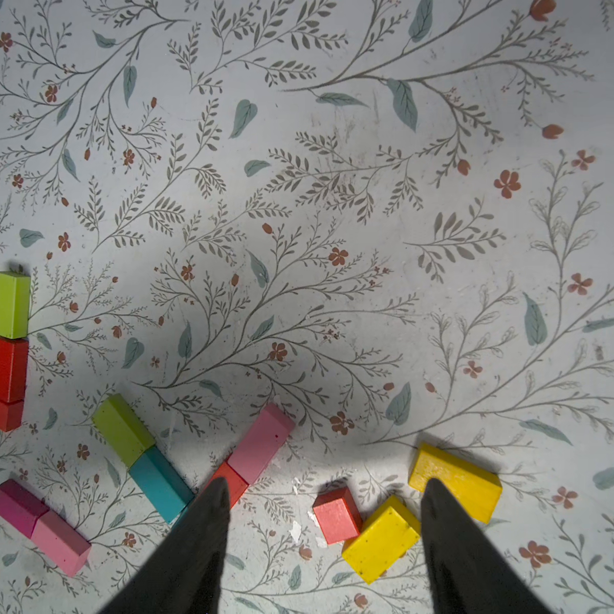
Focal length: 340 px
(1) Tell me the distance from the camera to the pink block located at (249, 459). In millimetres, please.
Solution: 290 mm
(2) What size is the magenta-pink building block located at (55, 535) along its longest edge in millimetres?
Solution: 65 mm
(3) What's the depth to the magenta-pink building block located at (55, 535) in millimetres?
Solution: 354 mm
(4) Length of the straight line joining the red block located at (7, 382) and the magenta-pink building block located at (55, 535) in millimetres?
Solution: 155 mm
